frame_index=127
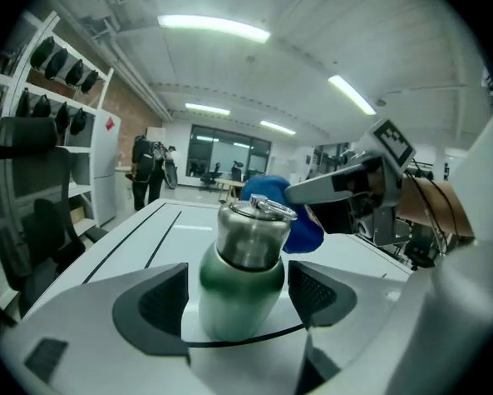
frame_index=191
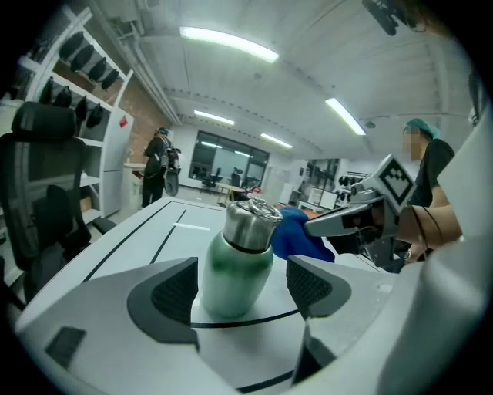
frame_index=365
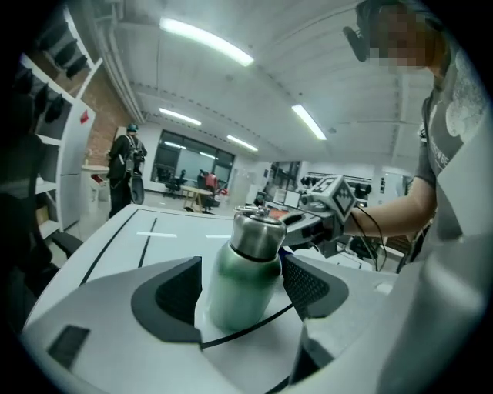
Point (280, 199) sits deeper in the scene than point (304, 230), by 3.0 meters.
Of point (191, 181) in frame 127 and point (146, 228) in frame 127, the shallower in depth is point (146, 228) in frame 127.
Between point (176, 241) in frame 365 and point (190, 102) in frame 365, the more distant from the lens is point (190, 102) in frame 365.
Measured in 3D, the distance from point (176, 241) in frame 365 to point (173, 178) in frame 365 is 4.8 meters.
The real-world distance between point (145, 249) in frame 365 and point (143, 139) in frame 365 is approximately 5.3 meters.
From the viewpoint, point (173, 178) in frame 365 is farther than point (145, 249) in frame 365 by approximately 3.9 meters.
